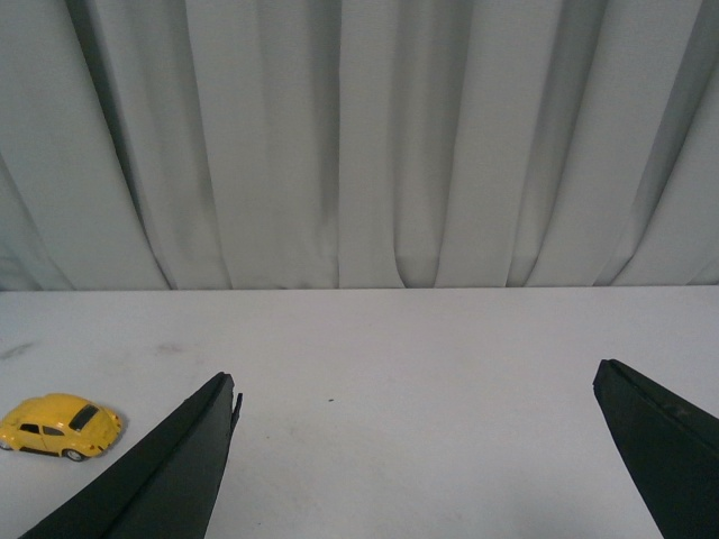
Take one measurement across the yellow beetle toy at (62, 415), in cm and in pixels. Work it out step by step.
Physical span ~ 5.1 cm
Opposite edges: (56, 455), (66, 394)
Span in the image = sqrt((66 - 56)**2 + (455 - 394)**2) = 62 px
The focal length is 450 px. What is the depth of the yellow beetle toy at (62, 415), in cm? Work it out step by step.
Distance from the camera = focal length * physical span / span in the image = 450 * 5.1 / 62 = 37.0 cm
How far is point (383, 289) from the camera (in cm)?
61.4
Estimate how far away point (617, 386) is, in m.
0.09
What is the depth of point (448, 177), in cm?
51.0
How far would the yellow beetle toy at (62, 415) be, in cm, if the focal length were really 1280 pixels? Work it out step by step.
Distance from the camera = focal length * physical span / span in the image = 1280 * 5.1 / 62 = 105.3 cm
